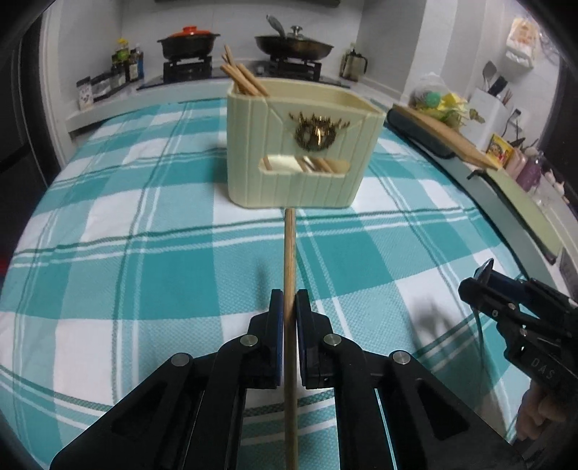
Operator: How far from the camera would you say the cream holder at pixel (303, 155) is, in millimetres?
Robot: 203 mm
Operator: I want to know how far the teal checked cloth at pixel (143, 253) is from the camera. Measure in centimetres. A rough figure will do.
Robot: 19 cm
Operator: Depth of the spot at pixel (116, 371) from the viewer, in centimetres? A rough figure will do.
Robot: 11 cm
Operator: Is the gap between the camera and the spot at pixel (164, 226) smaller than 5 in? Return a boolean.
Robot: false
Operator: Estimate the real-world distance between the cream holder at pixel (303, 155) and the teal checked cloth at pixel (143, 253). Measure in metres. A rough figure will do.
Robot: 0.18 m
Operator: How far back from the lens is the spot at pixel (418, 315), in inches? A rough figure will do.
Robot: 7 in
